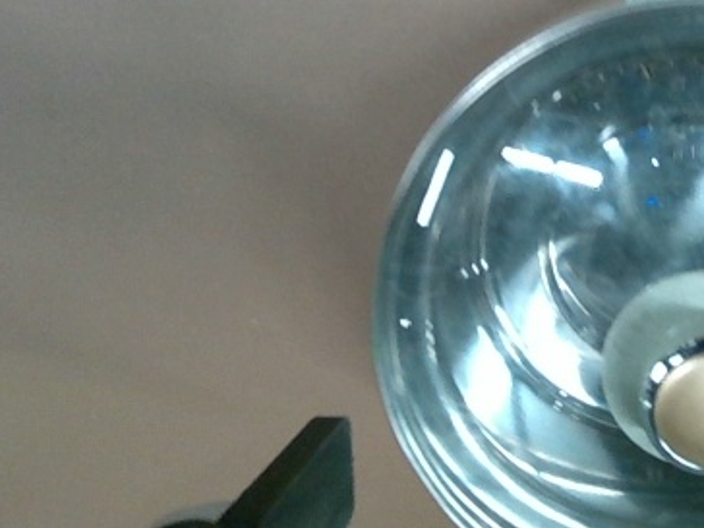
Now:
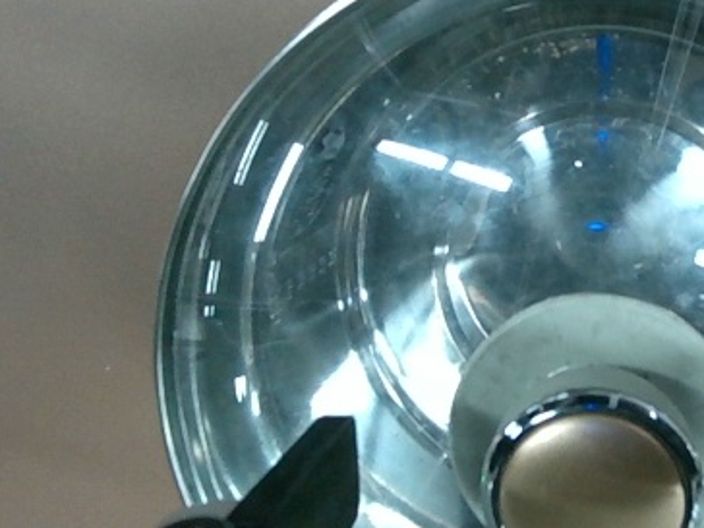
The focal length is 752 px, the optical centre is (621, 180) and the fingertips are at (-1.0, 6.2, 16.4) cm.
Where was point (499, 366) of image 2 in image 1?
[641, 322]
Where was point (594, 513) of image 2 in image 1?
out of view
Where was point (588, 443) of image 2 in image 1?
out of view
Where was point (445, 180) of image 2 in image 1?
[555, 175]
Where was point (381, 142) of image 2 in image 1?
[503, 148]
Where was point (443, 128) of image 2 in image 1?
[550, 136]
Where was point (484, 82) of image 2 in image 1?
[585, 97]
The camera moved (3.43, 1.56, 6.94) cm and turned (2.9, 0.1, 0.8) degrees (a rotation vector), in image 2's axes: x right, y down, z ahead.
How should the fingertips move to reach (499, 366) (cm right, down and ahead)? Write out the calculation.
Same point in image 1: (641, 322)
Lens distortion: small
Without the rotation = (641, 322) rotated by (-2.9, -0.1, -0.8) degrees = (642, 362)
Parallax in x = 642 - 499 = 143 px
Pixels from centre = 642 - 621 = 21 px
Depth = (focal length * move right - pixels from centre * move ahead) / parallax = (752 * 3.43 - 21 * 6.94) / 143 = (2579.36 - 145.74) / 143 = 2433.62 / 143 = 17.0 cm
Right of the camera = (x - centre x) * depth / focal length = (499 - 621) * 17.0 / 752 = -2.8 cm
Down from the camera = (y - centre y) * depth / focal length = (366 - 180) * 17.0 / 752 = 4.2 cm
Offset = (right, down, depth) - fingertips = (-2.8, 4.2, 17.0) - (-1.0, 6.2, 16.4) = (-1.8, -2.0, 0.6) cm
If I closed now, would that point be between the fingertips? no
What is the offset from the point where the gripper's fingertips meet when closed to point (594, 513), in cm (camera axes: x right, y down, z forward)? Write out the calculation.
Same point in image 1: out of view, so can't triangulate
Depth by eye: about 14.5 cm
Right of the camera = (x - centre x) * depth / focal length = (594 - 621) * 14.5 / 752 = -0.5 cm
Down from the camera = (y - centre y) * depth / focal length = (513 - 180) * 14.5 / 752 = 6.4 cm
Offset = (right, down, depth) - fingertips = (-0.5, 6.4, 14.5) - (-1.0, 6.2, 16.4) = (0.5, 0.2, -1.9) cm
If I closed now, would that point be between the fingertips? yes
